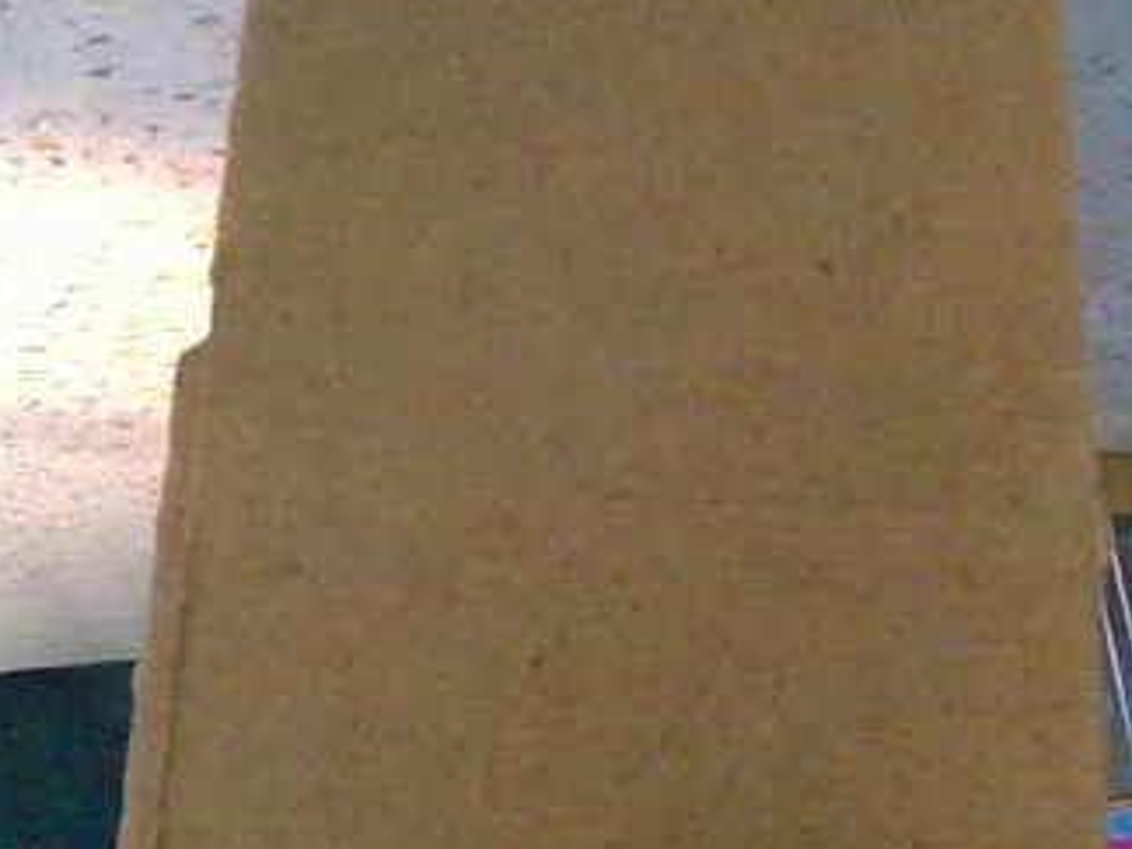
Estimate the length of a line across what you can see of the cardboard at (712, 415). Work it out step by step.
Actual size ≈ 4.0 cm
Edges: (176, 415), (1088, 415)
Size in pixels = 1088 - 176 = 912 px
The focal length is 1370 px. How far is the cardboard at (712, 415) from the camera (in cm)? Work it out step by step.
Depth = focal length * actual size / size in pixels = 1370 * 4.0 / 912 = 6.0 cm
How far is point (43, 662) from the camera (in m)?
0.733
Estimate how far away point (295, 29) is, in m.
0.062
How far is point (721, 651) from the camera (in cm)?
5.6
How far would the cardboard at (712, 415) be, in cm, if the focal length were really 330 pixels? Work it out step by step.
Depth = focal length * actual size / size in pixels = 330 * 4.0 / 912 = 1.4 cm
